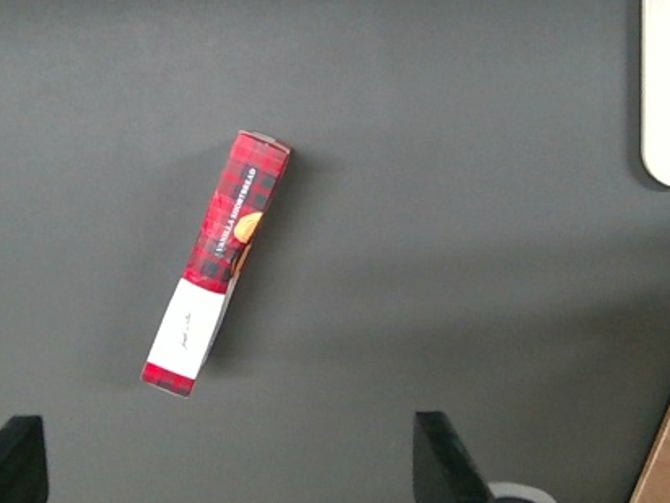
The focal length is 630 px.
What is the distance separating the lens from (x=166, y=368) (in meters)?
0.506

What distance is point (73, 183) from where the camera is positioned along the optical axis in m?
0.524

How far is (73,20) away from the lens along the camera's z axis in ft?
1.636

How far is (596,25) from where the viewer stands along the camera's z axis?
53.7cm

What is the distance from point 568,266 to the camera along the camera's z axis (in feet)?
1.889

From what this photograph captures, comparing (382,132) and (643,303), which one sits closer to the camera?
(382,132)

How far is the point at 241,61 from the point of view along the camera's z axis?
1.696 ft

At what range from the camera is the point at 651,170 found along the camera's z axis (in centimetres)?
56.0

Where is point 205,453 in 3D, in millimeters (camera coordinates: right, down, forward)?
(-121, 186, 585)

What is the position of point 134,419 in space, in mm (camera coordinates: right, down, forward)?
(-185, 154, 574)

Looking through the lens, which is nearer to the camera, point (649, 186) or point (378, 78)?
point (378, 78)

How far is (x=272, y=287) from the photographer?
0.561 metres

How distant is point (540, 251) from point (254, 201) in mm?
258

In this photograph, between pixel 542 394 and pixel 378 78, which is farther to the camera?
pixel 542 394

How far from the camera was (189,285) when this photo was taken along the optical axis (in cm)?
49.8

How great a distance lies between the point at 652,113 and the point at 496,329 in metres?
0.225

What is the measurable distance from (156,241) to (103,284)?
6.3cm

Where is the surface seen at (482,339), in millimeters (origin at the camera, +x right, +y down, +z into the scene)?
(130, 78, 585)

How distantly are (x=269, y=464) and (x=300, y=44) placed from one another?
0.379 meters

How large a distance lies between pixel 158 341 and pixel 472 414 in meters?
0.296
